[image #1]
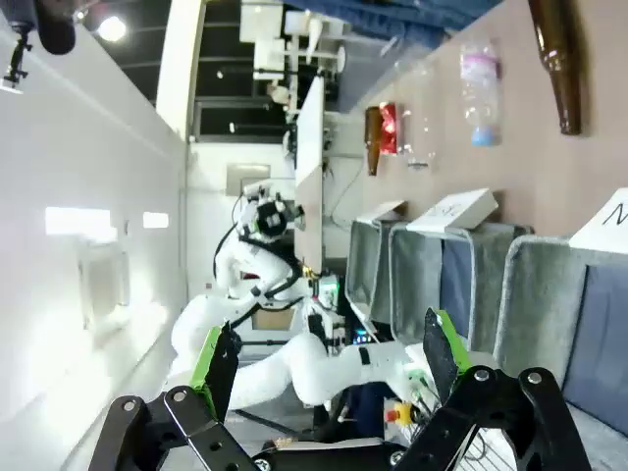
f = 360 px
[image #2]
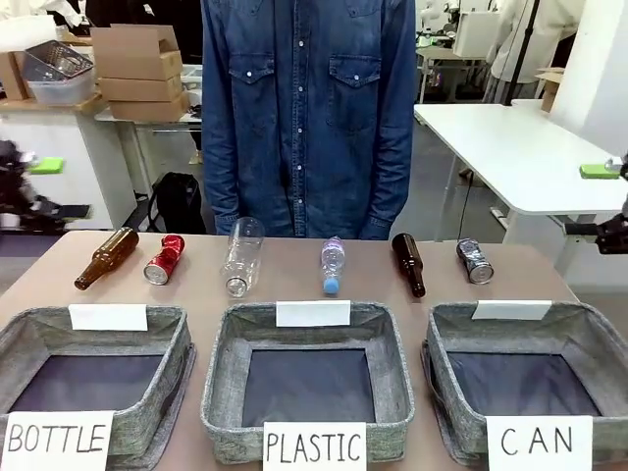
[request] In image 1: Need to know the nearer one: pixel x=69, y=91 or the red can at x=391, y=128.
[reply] the red can at x=391, y=128
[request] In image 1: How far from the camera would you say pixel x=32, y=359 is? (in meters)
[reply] ~1.75 m
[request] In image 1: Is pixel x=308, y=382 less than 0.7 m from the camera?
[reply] no
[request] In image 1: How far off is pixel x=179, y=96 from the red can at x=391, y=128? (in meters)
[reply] ~5.22 m
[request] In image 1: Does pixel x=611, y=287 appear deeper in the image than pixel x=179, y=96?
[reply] no
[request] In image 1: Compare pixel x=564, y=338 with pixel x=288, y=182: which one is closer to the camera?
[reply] pixel x=564, y=338
